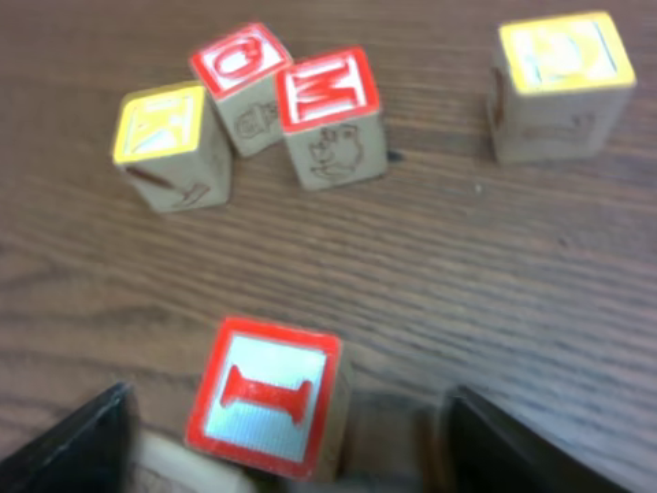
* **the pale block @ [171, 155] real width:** 4 centimeters
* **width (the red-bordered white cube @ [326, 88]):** 3 centimeters
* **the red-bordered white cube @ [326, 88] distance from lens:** 14 centimeters
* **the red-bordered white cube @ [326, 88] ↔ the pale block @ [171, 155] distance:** 5 centimeters
